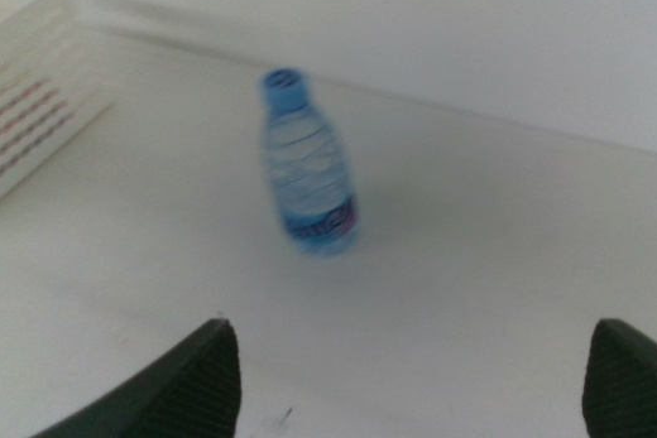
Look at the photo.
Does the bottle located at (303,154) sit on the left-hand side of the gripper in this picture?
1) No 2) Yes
2)
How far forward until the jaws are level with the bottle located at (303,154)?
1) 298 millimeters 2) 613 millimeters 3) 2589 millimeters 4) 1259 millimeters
1)
